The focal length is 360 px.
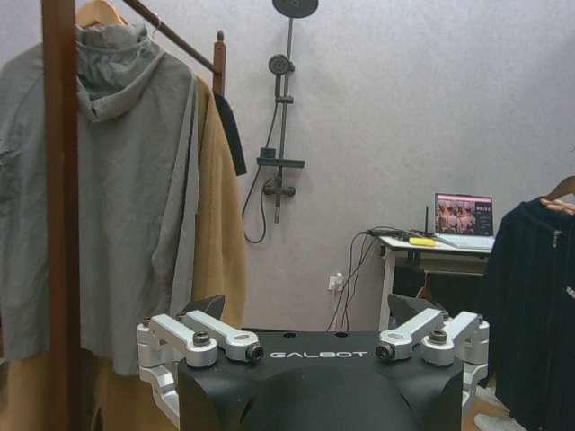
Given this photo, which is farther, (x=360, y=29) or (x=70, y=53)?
(x=360, y=29)

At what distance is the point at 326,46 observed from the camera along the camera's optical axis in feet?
6.774

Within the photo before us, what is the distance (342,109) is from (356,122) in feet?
0.361

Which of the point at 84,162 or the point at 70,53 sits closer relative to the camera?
the point at 70,53

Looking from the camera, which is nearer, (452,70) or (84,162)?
(84,162)

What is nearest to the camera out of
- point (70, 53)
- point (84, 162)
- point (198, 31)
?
point (70, 53)

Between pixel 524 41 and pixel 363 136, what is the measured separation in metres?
1.091

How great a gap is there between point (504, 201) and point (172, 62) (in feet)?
7.107

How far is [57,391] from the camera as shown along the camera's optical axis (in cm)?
68.6

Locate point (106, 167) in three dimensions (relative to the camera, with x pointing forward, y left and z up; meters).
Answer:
(0.702, 0.364, 0.105)

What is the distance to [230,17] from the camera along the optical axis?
204.5cm

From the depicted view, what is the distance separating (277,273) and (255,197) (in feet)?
1.624

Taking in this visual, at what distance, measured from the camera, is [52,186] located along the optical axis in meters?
0.635

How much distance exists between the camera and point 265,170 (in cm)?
213.8

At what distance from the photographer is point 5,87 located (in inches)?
28.13

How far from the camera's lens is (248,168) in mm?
2117

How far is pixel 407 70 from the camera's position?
208.1 centimetres

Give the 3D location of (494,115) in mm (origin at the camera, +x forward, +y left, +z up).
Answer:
(2111, -1239, 630)

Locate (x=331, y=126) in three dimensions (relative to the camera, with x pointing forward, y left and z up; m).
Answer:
(2.116, -0.252, 0.562)

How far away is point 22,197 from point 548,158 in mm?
2585

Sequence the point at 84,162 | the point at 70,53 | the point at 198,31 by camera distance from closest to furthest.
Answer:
the point at 70,53 → the point at 84,162 → the point at 198,31

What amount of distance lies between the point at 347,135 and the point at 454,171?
69.4cm

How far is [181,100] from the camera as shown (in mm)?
681
